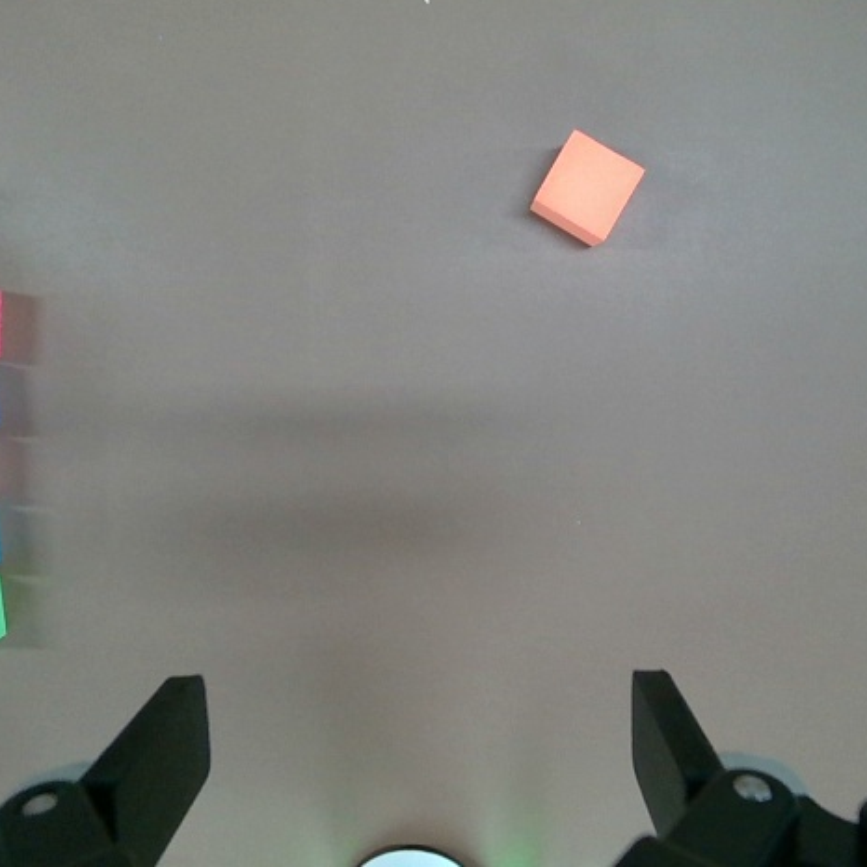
Query: width check, the orange cube at (588, 186) vs 32 millimetres: is it wider
Result: yes
